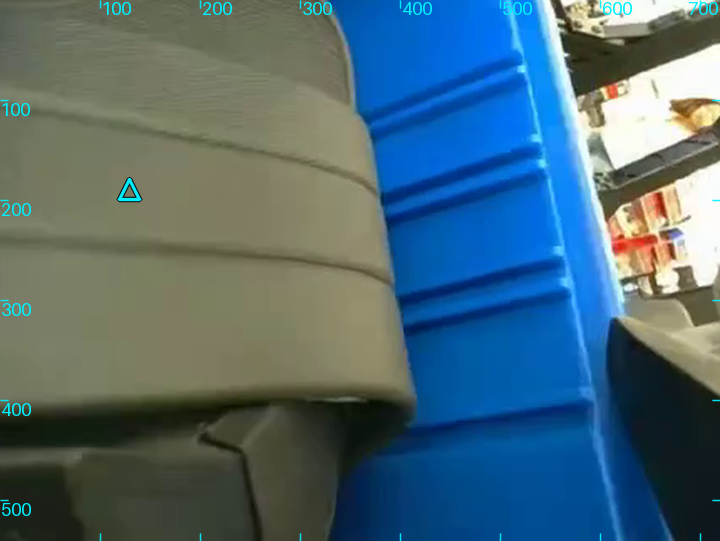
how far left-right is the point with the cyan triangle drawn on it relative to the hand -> Maybe 5.0 centimeters to the left.
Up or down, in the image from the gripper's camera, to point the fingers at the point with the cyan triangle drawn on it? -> Up, toward the point with the cyan triangle drawn on it.
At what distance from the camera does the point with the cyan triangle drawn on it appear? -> It's about 7.1 centimeters away.
